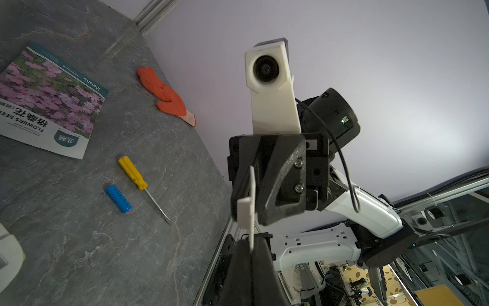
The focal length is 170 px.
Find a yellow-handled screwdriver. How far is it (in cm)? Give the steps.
Pixel: (126, 164)
Edges: (121, 157), (170, 224)
Size in pixels = √((170 − 121)² + (224 − 157)²) = 83 px
Real size ≈ 15.8 cm
Distance = focal length × real size / size in pixels = 170 × 15.8 / 83 = 32.4 cm
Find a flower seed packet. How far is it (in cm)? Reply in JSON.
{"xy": [51, 99], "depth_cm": 26.3}
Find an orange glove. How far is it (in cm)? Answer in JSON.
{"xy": [170, 105], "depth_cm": 54.0}
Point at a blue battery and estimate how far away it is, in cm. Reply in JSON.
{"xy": [112, 191], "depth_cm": 28.2}
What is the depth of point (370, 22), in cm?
53.9
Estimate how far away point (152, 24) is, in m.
0.634
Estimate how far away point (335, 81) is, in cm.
58.7
